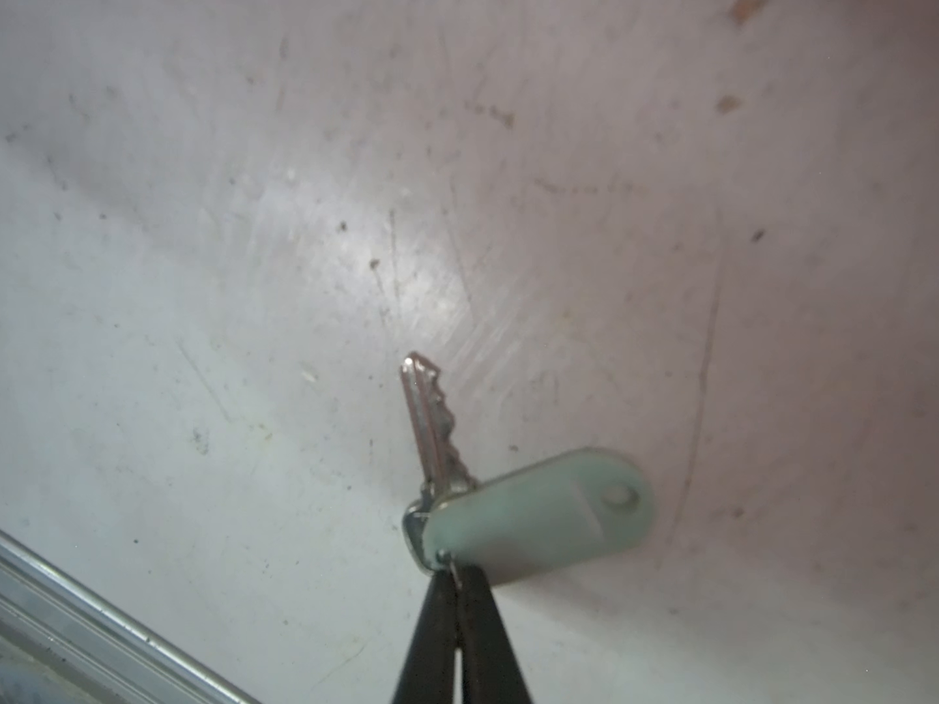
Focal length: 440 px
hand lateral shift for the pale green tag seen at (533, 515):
2 centimeters right.
